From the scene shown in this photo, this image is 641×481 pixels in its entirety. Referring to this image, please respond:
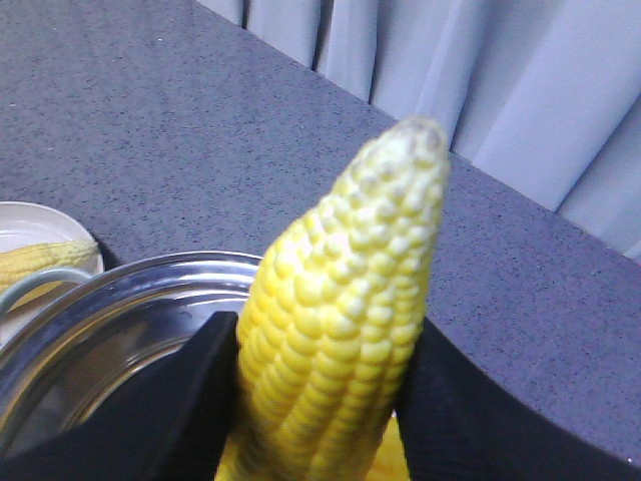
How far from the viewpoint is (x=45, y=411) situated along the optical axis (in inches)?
11.16

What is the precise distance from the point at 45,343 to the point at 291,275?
0.788ft

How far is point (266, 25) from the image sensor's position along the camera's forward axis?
0.675m

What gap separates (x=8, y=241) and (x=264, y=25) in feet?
1.374

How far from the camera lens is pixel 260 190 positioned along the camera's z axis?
530 mm

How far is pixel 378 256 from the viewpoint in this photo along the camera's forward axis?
0.092 meters

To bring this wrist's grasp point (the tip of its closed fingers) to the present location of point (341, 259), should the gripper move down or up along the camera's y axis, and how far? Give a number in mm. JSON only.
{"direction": "up", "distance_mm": 23}

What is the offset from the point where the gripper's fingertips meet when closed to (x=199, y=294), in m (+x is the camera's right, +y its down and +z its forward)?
(-0.079, 0.015, 0.198)

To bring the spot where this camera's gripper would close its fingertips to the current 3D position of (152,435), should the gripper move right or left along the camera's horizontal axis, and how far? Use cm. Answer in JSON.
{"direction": "left", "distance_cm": 2.3}

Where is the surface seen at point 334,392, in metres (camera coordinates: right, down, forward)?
(0.002, 0.033, 0.097)

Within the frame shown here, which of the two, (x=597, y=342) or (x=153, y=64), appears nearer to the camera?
(x=597, y=342)

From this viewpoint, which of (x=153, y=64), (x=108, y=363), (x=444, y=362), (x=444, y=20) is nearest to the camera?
(x=444, y=362)

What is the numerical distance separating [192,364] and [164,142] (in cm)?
50.8

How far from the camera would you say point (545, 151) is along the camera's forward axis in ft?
1.633

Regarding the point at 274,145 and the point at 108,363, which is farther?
the point at 274,145

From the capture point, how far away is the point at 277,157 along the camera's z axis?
562mm

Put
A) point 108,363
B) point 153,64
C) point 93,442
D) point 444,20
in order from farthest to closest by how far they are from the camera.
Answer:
point 153,64 → point 444,20 → point 108,363 → point 93,442

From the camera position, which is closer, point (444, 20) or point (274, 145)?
point (444, 20)

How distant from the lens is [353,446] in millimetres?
104

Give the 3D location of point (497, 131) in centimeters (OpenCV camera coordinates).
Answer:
(18.6, -9.8, 52.7)

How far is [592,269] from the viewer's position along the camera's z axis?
1.658ft

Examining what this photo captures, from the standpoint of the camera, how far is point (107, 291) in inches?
11.72

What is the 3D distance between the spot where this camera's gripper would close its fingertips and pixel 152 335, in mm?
244

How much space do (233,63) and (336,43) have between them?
0.480 feet

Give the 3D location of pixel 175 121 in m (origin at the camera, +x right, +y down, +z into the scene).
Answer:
(-0.172, -0.120, 0.584)

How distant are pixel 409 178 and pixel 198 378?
0.050m
